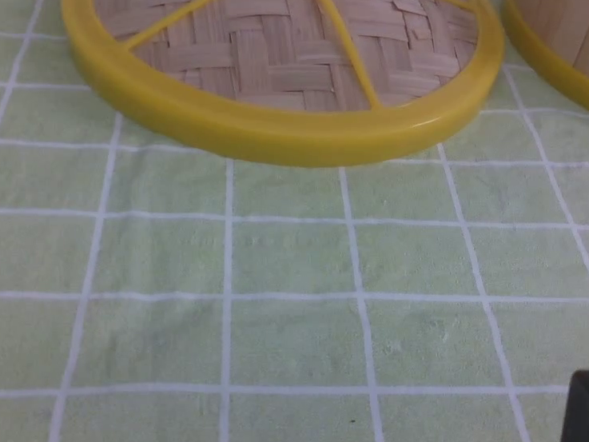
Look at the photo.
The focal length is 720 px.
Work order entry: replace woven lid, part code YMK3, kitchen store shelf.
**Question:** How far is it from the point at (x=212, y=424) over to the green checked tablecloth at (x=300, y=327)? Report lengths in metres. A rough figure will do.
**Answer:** 0.05

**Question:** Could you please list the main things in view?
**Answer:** Yellow-rimmed woven items, checked cloth, dark object at edge

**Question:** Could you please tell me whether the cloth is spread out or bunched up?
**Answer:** Spread out flat

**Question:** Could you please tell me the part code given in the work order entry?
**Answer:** The part code is YMK3.

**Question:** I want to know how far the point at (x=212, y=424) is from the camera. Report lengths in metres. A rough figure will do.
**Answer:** 0.22

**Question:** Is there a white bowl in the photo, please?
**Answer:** No, there isn't.

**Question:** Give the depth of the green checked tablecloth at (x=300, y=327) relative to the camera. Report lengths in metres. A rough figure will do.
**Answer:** 0.25

